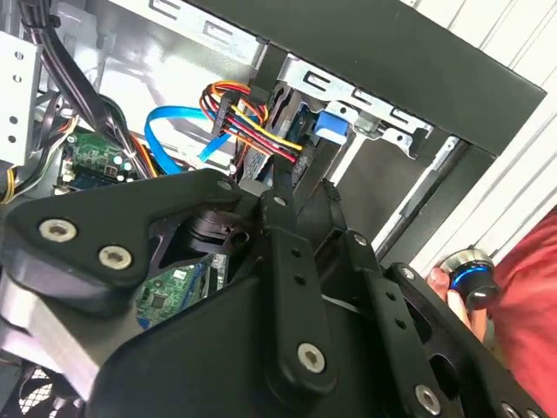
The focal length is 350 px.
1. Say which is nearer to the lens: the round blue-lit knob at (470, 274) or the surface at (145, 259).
surface at (145, 259)
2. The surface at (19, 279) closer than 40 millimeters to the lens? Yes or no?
no
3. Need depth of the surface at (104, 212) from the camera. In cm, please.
7.6
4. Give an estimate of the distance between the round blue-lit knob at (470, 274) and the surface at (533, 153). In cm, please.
15.9
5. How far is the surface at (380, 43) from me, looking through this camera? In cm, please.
14.5
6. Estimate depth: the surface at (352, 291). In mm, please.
100
